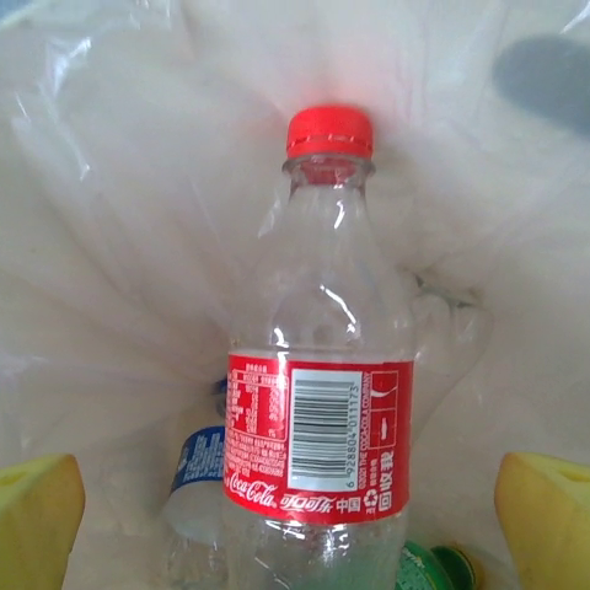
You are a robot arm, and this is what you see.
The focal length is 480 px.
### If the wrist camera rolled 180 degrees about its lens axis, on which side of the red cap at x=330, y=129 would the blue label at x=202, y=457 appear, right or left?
right

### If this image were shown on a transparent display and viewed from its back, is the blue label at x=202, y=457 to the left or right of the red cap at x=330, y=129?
right

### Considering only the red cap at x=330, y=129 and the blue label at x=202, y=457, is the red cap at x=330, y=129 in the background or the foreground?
the foreground

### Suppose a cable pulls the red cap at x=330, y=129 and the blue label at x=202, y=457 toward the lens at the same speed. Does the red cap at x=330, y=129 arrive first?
yes

